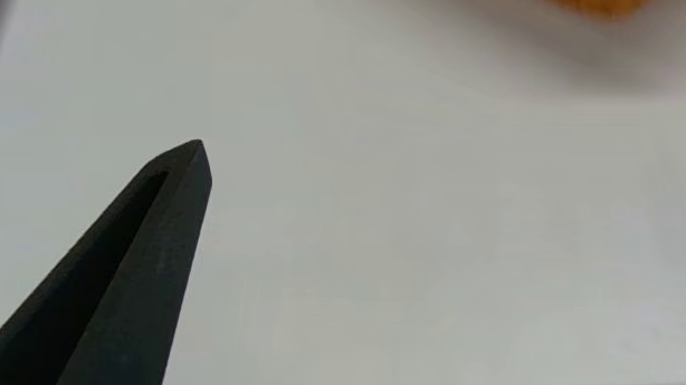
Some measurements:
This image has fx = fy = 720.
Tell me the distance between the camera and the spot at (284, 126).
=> 41.7 centimeters
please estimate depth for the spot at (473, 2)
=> 45.1 centimeters
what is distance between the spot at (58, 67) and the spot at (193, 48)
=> 7.9 centimeters
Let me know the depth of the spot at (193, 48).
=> 45.2 centimeters
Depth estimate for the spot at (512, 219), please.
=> 37.6 centimeters
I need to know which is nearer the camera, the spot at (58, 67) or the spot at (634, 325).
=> the spot at (634, 325)
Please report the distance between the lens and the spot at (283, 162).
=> 40.6 centimeters
